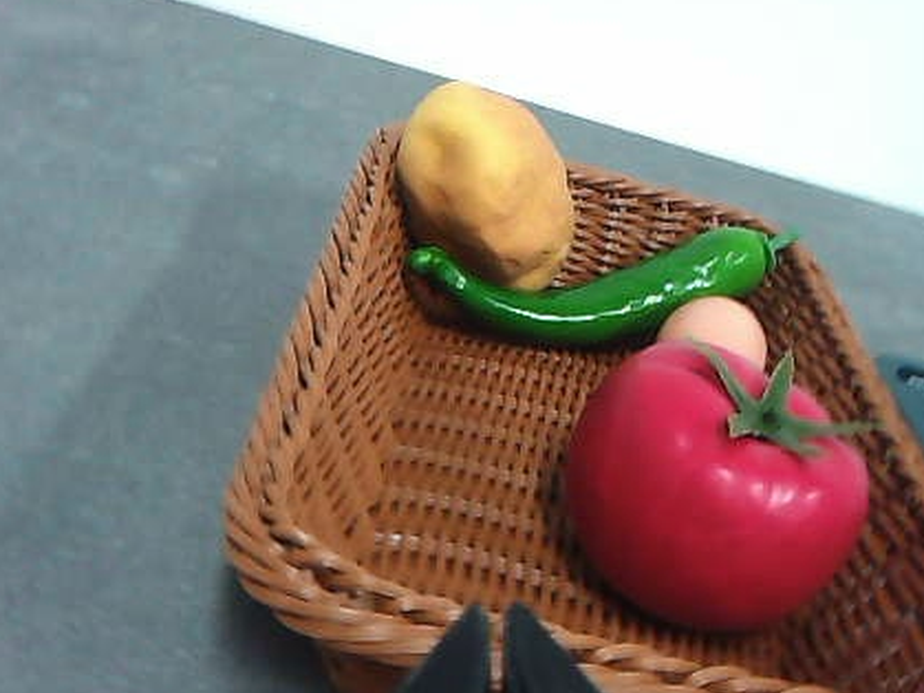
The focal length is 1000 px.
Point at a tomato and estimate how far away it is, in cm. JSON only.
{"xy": [717, 530], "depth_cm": 25.9}
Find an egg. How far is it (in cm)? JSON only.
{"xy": [717, 321], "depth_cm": 38.1}
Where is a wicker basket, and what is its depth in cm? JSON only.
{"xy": [395, 486], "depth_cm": 31.1}
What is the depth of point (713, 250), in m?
0.416
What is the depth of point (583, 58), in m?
0.697
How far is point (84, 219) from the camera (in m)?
0.403
